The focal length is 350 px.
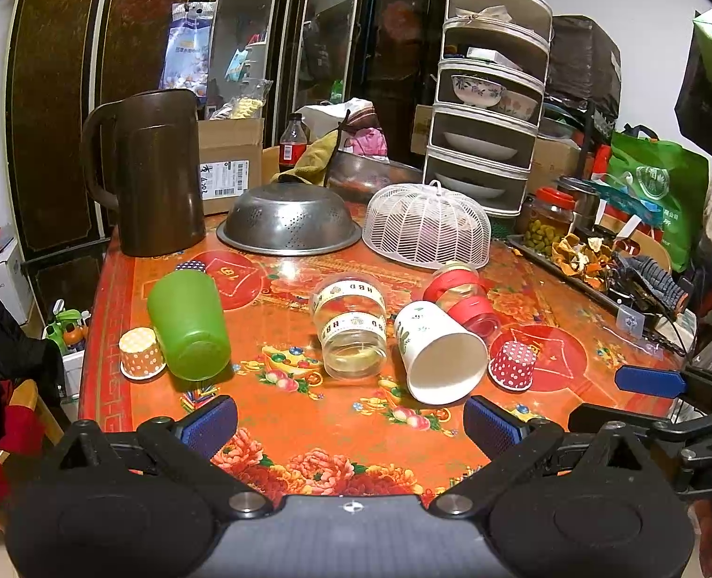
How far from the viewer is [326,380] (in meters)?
0.30

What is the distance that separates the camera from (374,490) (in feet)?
0.69

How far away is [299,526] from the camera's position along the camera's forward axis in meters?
0.05

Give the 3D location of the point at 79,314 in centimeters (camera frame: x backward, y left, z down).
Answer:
(-87.5, 89.9, 6.3)

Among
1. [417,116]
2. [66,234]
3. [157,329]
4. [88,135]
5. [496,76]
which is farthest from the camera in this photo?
[417,116]

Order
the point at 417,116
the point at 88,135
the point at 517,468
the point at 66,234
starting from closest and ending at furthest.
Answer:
1. the point at 517,468
2. the point at 88,135
3. the point at 66,234
4. the point at 417,116

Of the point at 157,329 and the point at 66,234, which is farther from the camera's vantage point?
the point at 66,234

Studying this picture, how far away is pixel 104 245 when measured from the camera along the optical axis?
3.114ft

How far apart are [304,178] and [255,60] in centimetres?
65.2

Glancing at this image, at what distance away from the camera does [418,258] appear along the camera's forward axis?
521 millimetres

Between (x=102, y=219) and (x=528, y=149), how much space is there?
4.038 feet

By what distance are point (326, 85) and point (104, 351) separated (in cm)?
123.6

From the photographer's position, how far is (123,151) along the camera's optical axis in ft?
1.35

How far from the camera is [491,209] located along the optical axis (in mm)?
690

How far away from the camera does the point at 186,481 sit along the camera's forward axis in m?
0.06

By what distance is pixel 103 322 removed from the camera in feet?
1.07

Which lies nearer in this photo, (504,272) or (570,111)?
(504,272)

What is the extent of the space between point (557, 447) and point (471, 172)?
68.0cm

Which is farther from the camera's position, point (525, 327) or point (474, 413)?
point (525, 327)

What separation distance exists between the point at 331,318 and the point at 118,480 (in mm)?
245

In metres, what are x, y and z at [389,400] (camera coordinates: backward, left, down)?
(-0.290, -0.029, 0.096)

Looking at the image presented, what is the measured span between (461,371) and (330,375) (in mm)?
115

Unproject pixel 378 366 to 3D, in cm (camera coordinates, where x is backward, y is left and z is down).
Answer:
(-30.8, -2.0, 7.0)
